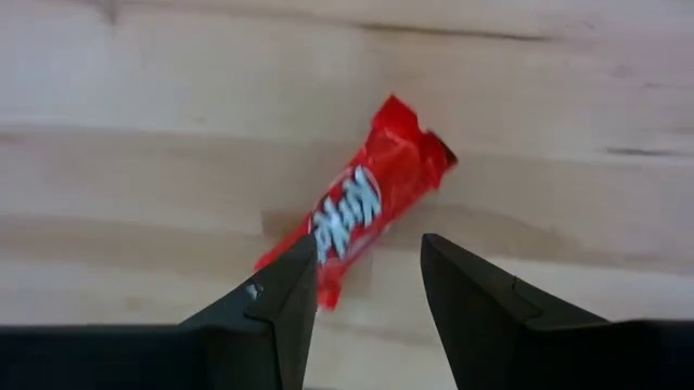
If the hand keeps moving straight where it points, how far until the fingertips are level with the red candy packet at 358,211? around 2.3 centimetres
